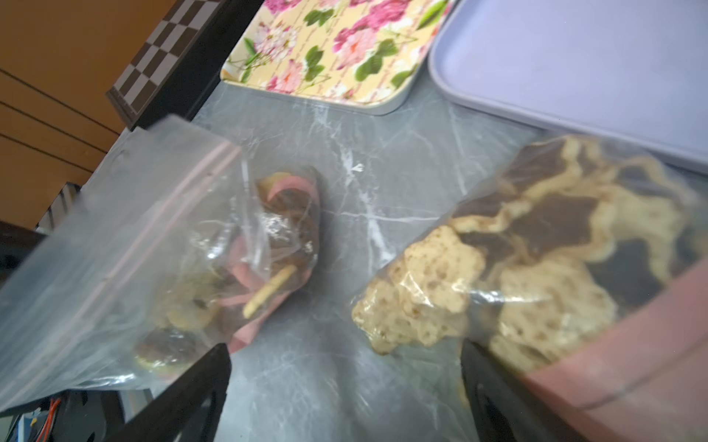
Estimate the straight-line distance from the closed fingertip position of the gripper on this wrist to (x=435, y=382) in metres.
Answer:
0.043

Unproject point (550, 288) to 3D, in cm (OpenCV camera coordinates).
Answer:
(5.8, 1.9, 7.1)

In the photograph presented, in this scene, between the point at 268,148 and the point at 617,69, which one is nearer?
the point at 617,69

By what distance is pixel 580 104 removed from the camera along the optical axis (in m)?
0.116

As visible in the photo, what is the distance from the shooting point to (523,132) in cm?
12.5

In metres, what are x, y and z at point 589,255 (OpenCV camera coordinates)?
(0.069, 0.010, 0.070)

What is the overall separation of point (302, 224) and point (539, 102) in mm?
135

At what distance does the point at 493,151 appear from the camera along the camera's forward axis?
0.128 m

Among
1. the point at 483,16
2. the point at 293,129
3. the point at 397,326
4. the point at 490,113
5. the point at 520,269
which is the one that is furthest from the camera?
the point at 293,129

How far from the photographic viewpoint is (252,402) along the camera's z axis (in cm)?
13.9

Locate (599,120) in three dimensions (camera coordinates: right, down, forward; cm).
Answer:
(11.4, -4.0, 11.1)

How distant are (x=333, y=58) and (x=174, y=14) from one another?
0.919 feet

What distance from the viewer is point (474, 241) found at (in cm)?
8.6

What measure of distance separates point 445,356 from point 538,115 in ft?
0.361

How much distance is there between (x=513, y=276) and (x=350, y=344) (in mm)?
83

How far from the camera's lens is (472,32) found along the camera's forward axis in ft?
0.514

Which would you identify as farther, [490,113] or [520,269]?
[490,113]

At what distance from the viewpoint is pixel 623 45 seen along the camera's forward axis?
0.385 ft

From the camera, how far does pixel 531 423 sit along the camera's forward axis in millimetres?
62

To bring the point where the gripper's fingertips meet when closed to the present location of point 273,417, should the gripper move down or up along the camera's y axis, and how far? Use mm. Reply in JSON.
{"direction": "down", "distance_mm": 49}

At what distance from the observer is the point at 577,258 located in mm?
71

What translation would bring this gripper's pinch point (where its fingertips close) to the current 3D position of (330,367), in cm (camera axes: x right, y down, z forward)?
(-0.9, 2.2, 3.2)

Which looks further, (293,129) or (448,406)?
(293,129)

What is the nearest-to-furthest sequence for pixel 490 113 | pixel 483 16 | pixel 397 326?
1. pixel 397 326
2. pixel 490 113
3. pixel 483 16

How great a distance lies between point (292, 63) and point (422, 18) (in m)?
0.117

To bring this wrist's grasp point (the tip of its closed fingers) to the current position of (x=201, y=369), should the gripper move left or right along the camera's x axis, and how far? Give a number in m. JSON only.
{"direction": "left", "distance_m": 0.047}

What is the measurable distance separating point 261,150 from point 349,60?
9.9 centimetres
